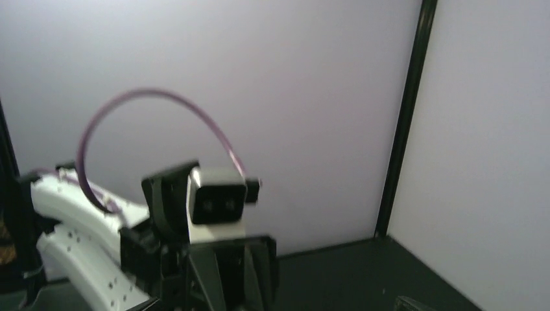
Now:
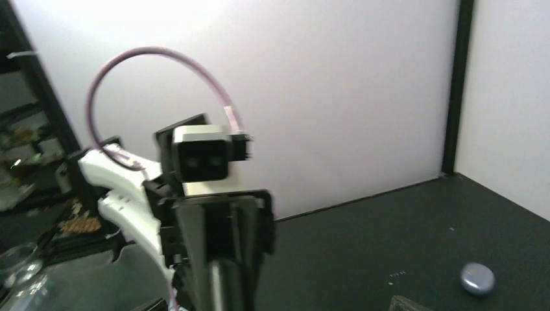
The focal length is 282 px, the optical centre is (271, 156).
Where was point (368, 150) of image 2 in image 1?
[317, 208]
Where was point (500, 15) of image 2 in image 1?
[432, 115]
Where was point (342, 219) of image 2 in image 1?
[287, 274]
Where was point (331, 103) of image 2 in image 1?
[292, 161]
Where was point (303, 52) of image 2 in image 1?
[274, 113]
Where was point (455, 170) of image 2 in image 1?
[388, 232]
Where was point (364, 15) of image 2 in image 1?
[330, 91]
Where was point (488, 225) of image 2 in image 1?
[412, 290]
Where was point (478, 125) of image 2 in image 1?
[409, 198]
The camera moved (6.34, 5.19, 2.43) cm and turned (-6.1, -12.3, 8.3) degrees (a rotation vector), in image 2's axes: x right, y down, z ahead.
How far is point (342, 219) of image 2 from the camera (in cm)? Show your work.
Match in image 1: (287, 274)
Lens distortion: small
Without the rotation = (287, 274) rotated by (6.1, 12.3, -8.3) degrees = (363, 236)
Disparity in x = 363 - 342 = 21 px
Pixels from centre = 363 - 271 = 92 px
Depth = (focal length * move right - pixels from centre * move ahead) / disparity = (282 * 6.34 - 92 * 2.43) / 21 = (1787.88 - 223.56) / 21 = 1564.32 / 21 = 74.5 cm
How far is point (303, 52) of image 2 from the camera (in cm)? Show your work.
Match in image 1: (274, 113)
Lens distortion: small
Without the rotation = (274, 113) rotated by (6.1, 12.3, -8.3) degrees = (327, 76)
Disparity in x = 327 - 303 = 24 px
Pixels from centre = 327 - 271 = 56 px
Depth = (focal length * move right - pixels from centre * move ahead) / disparity = (282 * 6.34 - 56 * 2.43) / 24 = (1787.88 - 136.08) / 24 = 1651.8 / 24 = 68.8 cm
